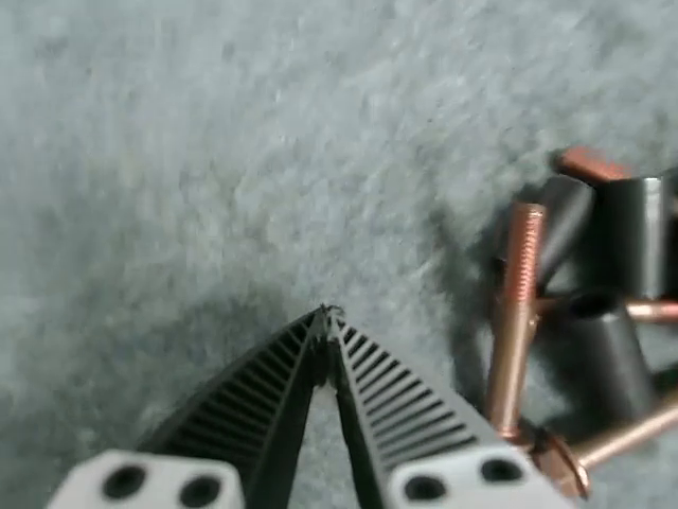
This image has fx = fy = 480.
Point (645,123) or point (612,457): which one is farther away from the camera? Point (645,123)
How far is point (354,261) located from point (550,247)? 6.2 cm
What distance is point (354,261) from the camera at? 16.4 cm
From where this photo was taken, how far away is point (550,247)? 14.7 cm
Can you estimate how far point (612,457) is from point (532,106)? 11.6 cm
From this vantage point, how far off is point (342,474)? 14.9 cm
camera to point (412,50) distance pls 18.2 cm
